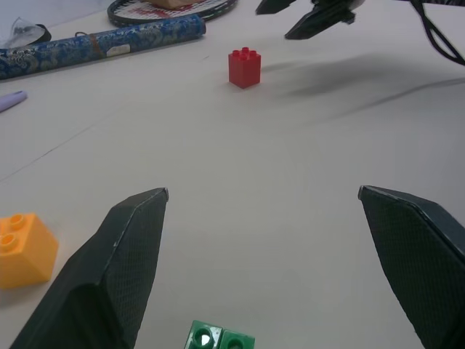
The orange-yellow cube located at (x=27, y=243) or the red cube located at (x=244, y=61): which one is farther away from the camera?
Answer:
The red cube
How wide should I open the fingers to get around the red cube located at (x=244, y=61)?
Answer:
Around 4.0 cm
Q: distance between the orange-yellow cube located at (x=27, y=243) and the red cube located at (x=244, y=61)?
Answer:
Around 28.2 cm
